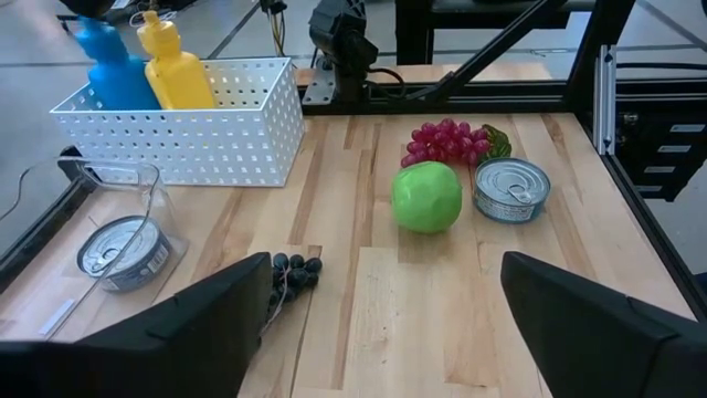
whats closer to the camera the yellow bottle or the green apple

green apple

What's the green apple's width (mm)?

75

